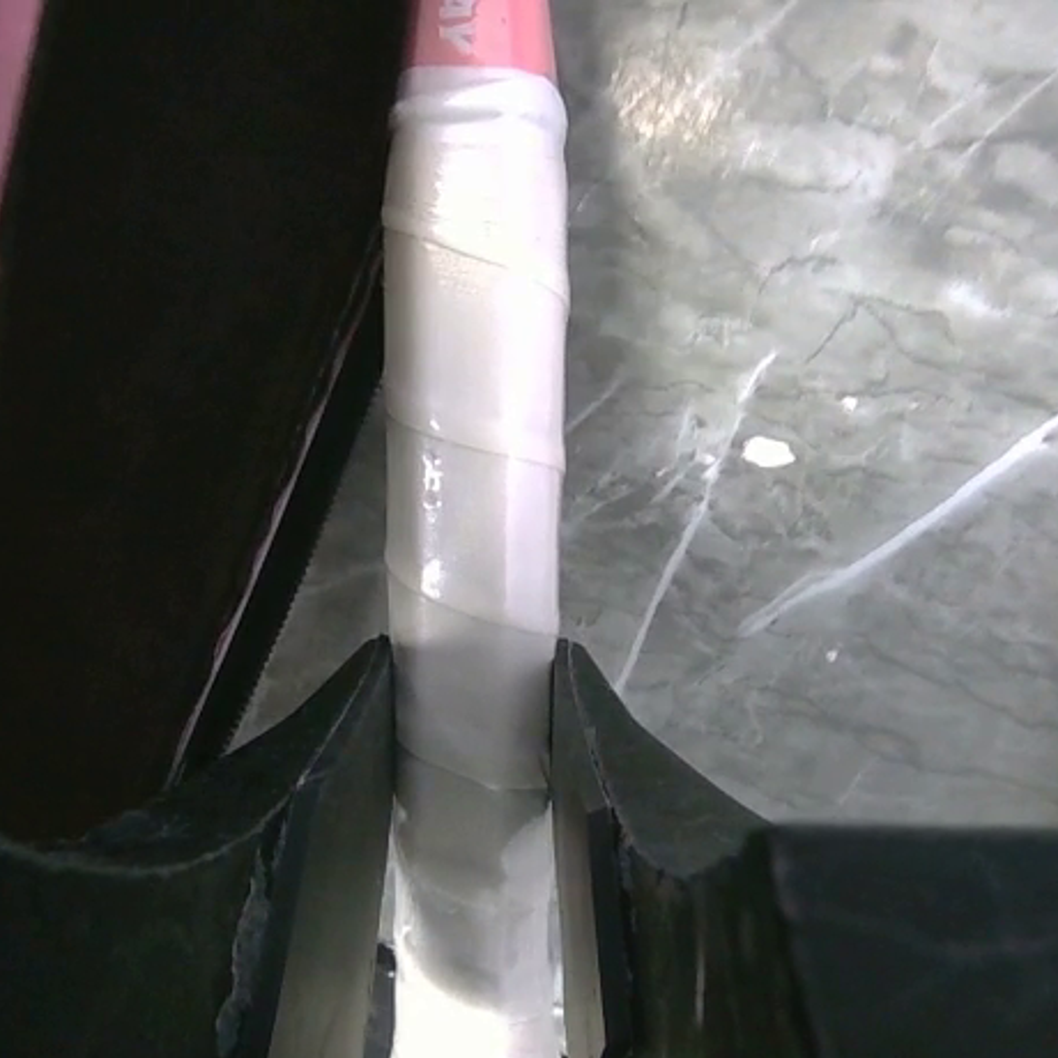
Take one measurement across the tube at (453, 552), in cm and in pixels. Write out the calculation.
Actual span ≈ 2.4 cm
Edges: (385, 552), (555, 552)
Span in the image = 555 − 385 = 170 px
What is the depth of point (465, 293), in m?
0.118
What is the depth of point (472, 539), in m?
0.125
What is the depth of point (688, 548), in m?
0.163
